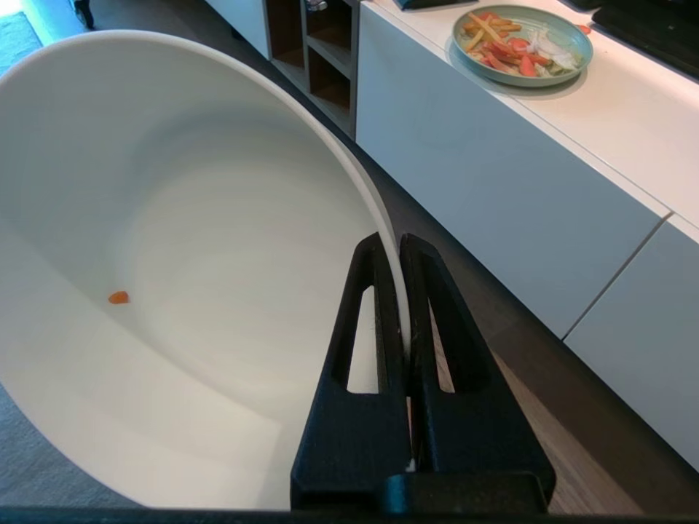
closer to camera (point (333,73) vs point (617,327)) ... point (617,327)
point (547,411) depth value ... 79.0 centimeters
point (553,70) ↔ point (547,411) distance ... 54.4 centimeters
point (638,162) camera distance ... 55.5 centimeters
